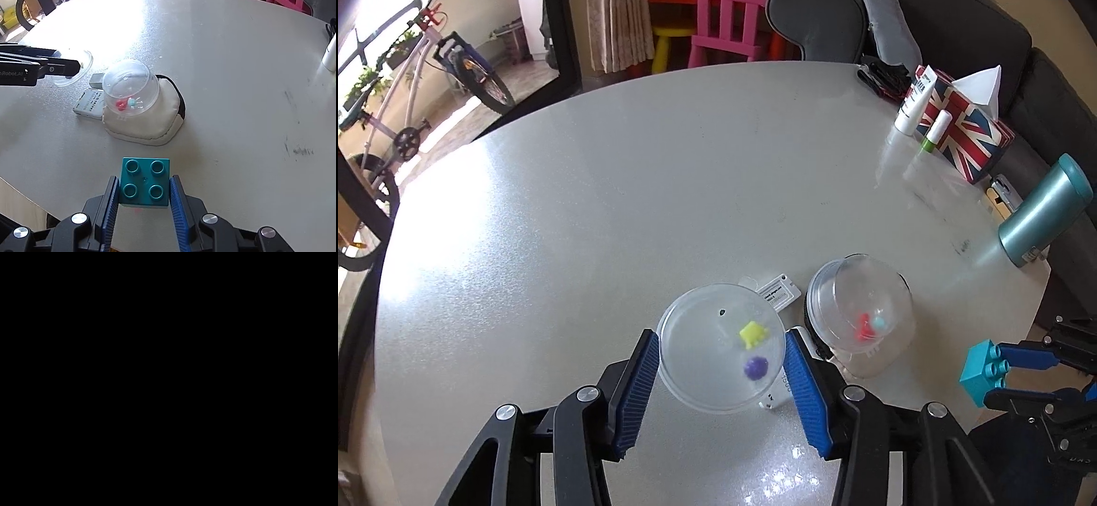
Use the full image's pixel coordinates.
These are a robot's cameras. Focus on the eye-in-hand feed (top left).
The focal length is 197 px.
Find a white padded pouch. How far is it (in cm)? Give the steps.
Position in the image: (146, 124)
Opposite edges: (114, 137), (181, 97)
Span in the image = sqrt((181 - 114)**2 + (137 - 97)**2) = 78 px
Physical span ~ 7.9 cm
Depth = focal length * physical span / span in the image = 197 * 7.9 / 78 = 20.0 cm
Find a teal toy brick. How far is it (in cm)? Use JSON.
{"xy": [144, 183], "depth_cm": 11.9}
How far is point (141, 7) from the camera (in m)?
0.370
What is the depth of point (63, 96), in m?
0.261
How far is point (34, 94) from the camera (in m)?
0.282
